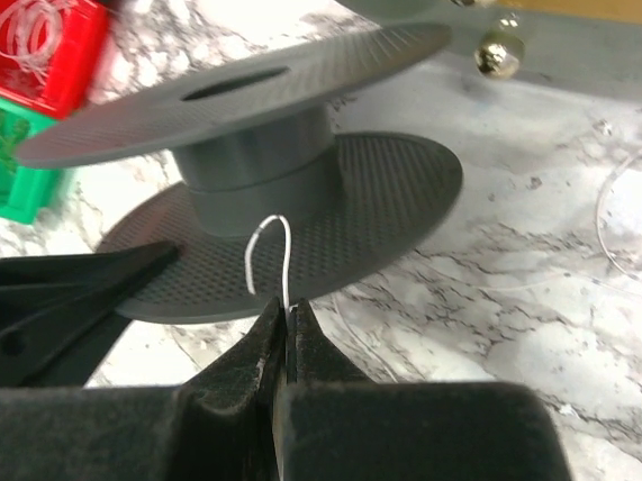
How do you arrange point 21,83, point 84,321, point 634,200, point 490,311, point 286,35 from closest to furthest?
point 84,321 < point 634,200 < point 490,311 < point 286,35 < point 21,83

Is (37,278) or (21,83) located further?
(21,83)

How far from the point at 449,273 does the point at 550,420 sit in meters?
0.263

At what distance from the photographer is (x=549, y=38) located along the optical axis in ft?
0.656

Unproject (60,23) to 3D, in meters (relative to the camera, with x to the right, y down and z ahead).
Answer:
(-0.291, -0.242, 0.484)

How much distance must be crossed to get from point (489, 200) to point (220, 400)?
0.247 metres

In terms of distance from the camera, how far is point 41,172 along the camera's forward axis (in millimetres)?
453

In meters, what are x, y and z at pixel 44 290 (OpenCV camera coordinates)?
(-0.113, 0.020, 0.176)

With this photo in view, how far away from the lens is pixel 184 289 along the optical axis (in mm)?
177

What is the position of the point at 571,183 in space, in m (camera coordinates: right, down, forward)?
(0.145, -0.033, 0.256)

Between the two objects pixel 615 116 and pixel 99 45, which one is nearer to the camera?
pixel 615 116

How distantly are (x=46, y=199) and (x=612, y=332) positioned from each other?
0.538 meters

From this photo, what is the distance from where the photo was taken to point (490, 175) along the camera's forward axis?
0.277 meters

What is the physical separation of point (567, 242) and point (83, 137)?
0.826 feet

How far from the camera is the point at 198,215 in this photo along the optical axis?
21.7 cm

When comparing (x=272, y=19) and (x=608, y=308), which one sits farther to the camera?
(x=272, y=19)

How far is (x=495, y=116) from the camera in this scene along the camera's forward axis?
276 millimetres

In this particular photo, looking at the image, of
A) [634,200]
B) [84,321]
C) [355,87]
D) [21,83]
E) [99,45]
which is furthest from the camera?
[21,83]

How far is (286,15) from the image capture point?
0.350 m

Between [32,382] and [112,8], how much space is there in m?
0.431

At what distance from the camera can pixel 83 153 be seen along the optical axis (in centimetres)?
13.4

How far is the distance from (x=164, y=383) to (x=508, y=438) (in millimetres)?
427

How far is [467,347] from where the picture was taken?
0.924ft
